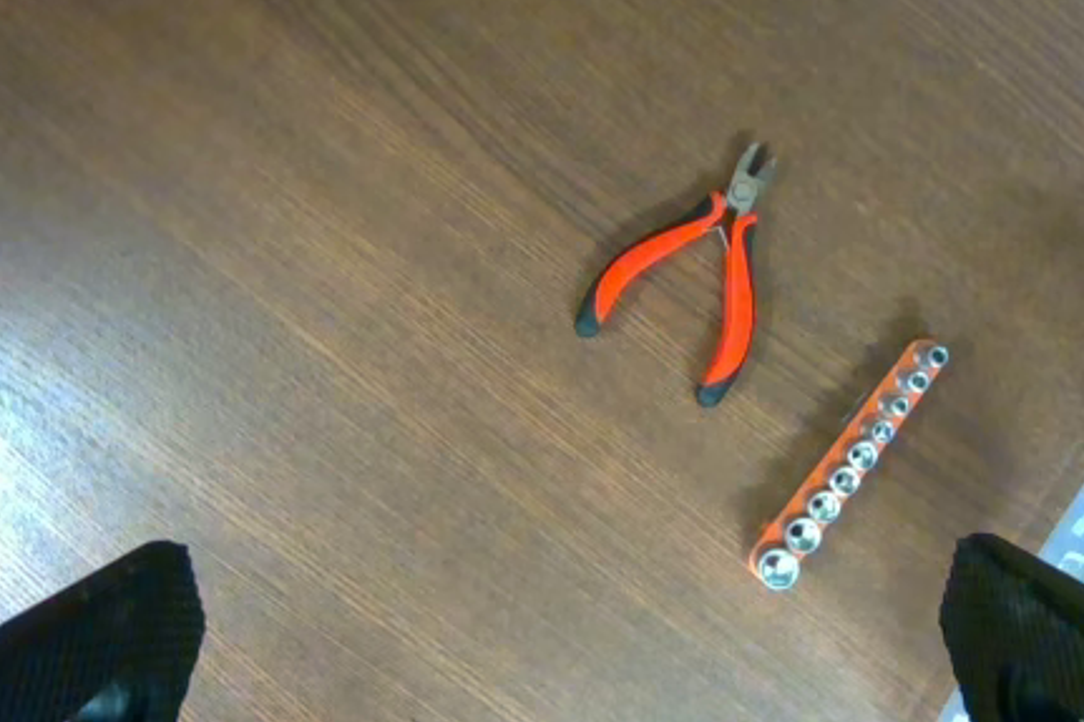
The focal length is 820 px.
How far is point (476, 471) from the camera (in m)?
0.340
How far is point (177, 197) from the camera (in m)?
0.346
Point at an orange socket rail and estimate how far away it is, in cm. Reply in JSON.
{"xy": [790, 539], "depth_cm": 32.7}
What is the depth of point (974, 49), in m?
0.361
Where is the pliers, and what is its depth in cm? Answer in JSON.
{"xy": [662, 242], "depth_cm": 34.1}
